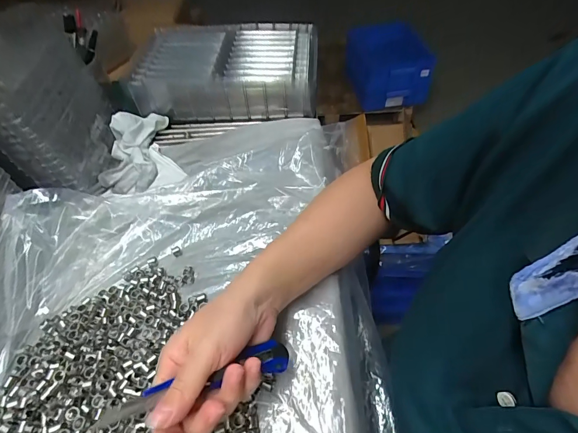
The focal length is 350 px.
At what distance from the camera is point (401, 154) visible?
1.102ft

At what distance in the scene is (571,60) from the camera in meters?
0.194

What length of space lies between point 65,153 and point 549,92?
46.6cm

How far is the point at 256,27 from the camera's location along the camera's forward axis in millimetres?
615

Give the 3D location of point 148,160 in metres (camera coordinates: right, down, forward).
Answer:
(-0.195, -0.078, 0.483)

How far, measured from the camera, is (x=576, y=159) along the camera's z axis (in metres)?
0.187

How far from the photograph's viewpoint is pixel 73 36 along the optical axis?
520mm

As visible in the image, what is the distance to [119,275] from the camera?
38.6 cm

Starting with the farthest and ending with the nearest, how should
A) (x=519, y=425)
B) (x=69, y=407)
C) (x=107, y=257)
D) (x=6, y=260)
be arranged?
(x=107, y=257) → (x=6, y=260) → (x=69, y=407) → (x=519, y=425)

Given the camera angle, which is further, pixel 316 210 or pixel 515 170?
pixel 316 210

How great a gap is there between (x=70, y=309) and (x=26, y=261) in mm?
64

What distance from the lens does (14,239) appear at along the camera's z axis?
1.146 feet

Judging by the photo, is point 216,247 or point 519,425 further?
point 216,247

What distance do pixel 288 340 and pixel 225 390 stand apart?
0.319ft

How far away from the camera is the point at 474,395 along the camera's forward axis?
226 millimetres

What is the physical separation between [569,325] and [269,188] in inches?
12.30

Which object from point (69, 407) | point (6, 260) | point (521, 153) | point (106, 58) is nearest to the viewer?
point (521, 153)

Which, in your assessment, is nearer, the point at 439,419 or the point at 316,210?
the point at 439,419

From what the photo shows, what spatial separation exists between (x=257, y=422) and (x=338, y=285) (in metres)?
0.147

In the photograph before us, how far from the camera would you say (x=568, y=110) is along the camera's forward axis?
0.619 ft

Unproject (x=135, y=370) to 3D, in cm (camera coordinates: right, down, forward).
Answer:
(-14.1, 14.1, 31.9)

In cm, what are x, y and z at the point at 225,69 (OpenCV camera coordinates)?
(-9.6, -22.2, 52.7)

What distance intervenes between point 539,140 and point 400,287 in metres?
0.732
